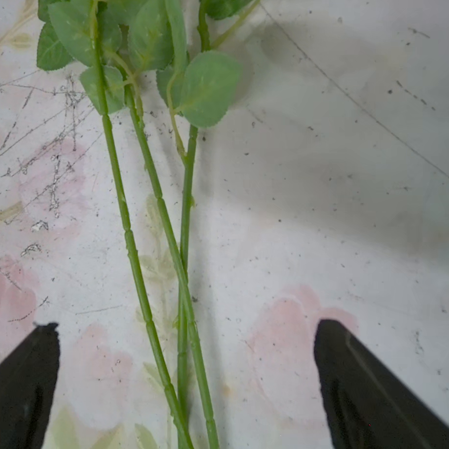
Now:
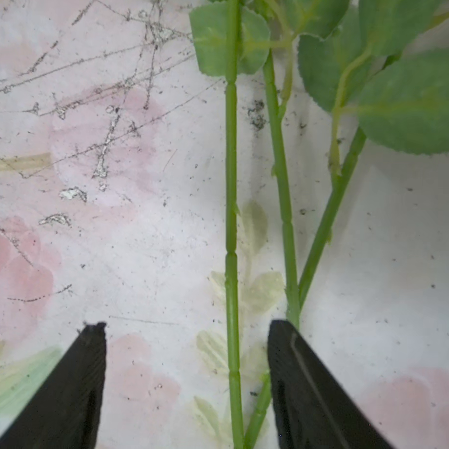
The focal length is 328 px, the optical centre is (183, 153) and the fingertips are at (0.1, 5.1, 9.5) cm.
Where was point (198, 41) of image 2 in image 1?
[89, 95]
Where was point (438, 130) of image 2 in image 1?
[213, 106]
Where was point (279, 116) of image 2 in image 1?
[143, 127]
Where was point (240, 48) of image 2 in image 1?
[108, 91]
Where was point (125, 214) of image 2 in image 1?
[74, 230]
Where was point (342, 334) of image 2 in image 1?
[230, 277]
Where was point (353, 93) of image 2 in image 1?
[177, 99]
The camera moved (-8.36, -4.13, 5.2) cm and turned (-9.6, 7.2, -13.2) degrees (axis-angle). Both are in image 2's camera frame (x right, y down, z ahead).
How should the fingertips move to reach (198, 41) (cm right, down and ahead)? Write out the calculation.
Match in image 1: (89, 95)
Lens distortion: small
Corrected for the turn = (89, 95) rotated by (9.6, -7.2, 13.2) degrees = (61, 5)
Parallax in x = 61 − 198 = -137 px
Pixels from centre = 61 − 183 = -122 px
Depth = (focal length × move right − pixels from centre × move ahead) / parallax = (328 × (-8.36) − (-122) × 5.2) / (-137) = (-2742.08 − (-634.4)) / (-137) = -2107.68 / (-137) = 15.4 cm
Right of the camera ≈ 0.7 cm
Down from the camera ≈ -4.9 cm
Offset = (right, down, depth) − fingertips = (0.7, -4.9, 15.4) − (0.1, 5.1, 9.5) = (0.6, -10.0, 5.9) cm
Between the fingers? no
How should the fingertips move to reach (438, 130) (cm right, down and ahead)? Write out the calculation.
Match in image 1: (213, 106)
Lens distortion: small
Corrected for the turn = (213, 106) rotated by (9.6, -7.2, 13.2) degrees = (189, 53)
Parallax in x = 189 − 438 = -249 px
Pixels from centre = 189 − 183 = 6 px
Depth = (focal length × move right − pixels from centre × move ahead) / parallax = (328 × (-8.36) − 6 × 5.2) / (-249) = (-2742.08 − 31.2) / (-249) = -2773.28 / (-249) = 11.1 cm
Right of the camera = (x − centre x) × depth / focal length = (438 − 183) × 11.1 / 328 = 8.6 cm
Down from the camera = (y − centre y) × depth / focal length = (130 − 153) × 11.1 / 328 = -0.8 cm
Offset = (right, down, depth) − fingertips = (8.6, -0.8, 11.1) − (0.1, 5.1, 9.5) = (8.5, -5.9, 1.6) cm
Between the fingers? no
